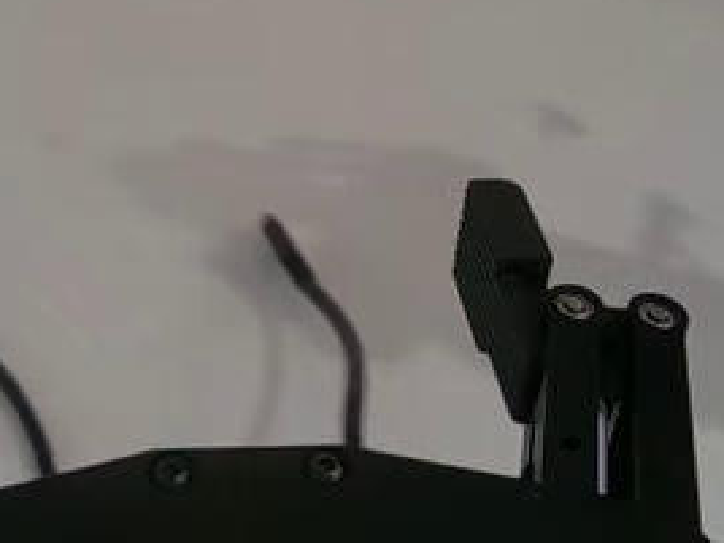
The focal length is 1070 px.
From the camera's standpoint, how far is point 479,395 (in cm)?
34.9

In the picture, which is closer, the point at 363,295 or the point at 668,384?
the point at 668,384

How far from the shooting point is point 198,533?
0.113 metres

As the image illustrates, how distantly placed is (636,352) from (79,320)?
239 millimetres

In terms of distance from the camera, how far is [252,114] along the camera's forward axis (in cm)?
44.0

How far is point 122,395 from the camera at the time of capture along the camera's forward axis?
335 mm

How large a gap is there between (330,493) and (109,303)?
0.256 m

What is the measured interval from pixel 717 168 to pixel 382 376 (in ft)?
0.572

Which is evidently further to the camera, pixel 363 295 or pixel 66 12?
pixel 66 12

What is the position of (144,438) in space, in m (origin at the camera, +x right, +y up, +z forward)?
(-0.067, -0.051, 0.326)

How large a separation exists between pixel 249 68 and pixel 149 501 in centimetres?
36.6

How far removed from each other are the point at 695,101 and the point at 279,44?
0.588 feet

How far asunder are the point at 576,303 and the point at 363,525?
0.189 ft

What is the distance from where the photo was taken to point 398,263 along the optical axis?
0.386 metres

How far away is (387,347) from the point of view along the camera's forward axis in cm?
35.9

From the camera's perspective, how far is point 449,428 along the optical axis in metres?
0.339

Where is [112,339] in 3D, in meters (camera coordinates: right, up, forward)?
(-0.083, -0.023, 0.350)

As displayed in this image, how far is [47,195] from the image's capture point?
39.5cm

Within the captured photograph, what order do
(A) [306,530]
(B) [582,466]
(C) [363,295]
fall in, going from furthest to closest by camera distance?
1. (C) [363,295]
2. (B) [582,466]
3. (A) [306,530]

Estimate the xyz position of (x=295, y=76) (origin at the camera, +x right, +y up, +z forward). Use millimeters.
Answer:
(-29, 85, 462)

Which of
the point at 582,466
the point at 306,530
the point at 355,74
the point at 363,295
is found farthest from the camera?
the point at 355,74

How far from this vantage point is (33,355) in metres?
0.342

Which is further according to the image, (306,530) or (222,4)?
(222,4)
